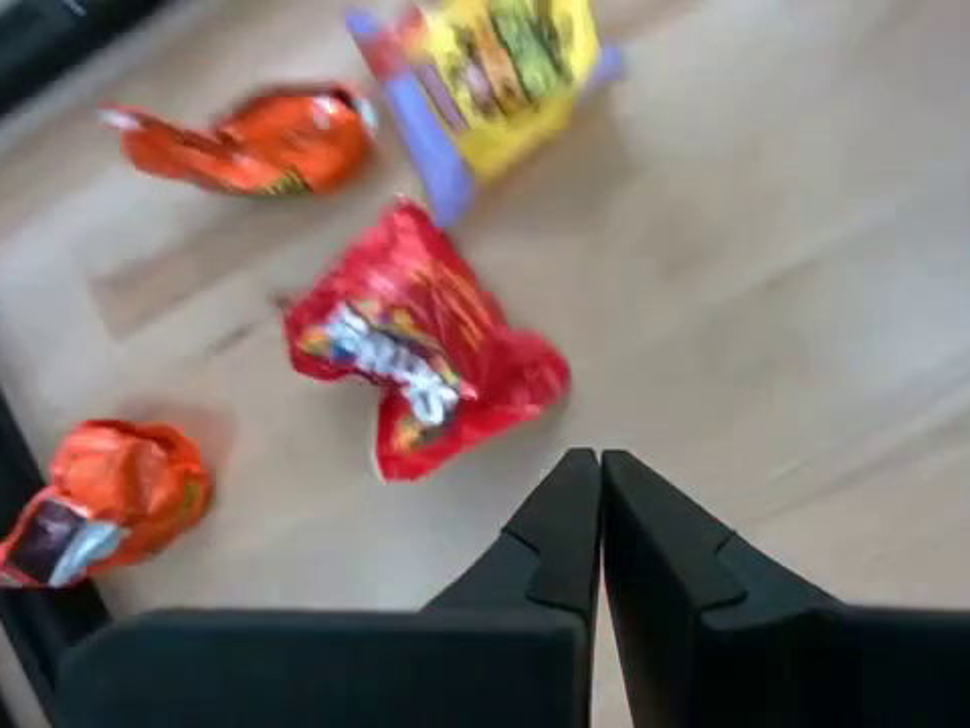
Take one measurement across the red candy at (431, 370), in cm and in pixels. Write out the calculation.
Physical span ~ 7.6 cm
Edge pixels: (337, 259), (488, 436)
Span in pixels = sqrt((488 - 337)**2 + (436 - 259)**2) = 233 px
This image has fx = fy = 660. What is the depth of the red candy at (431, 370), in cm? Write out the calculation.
Distance from the camera = focal length * physical span / span in pixels = 660 * 7.6 / 233 = 21.5 cm
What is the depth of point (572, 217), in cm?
21.5
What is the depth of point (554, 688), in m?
0.04
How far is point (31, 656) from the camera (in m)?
0.22
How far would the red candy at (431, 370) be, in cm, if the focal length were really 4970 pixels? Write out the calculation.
Distance from the camera = focal length * physical span / span in pixels = 4970 * 7.6 / 233 = 162.1 cm
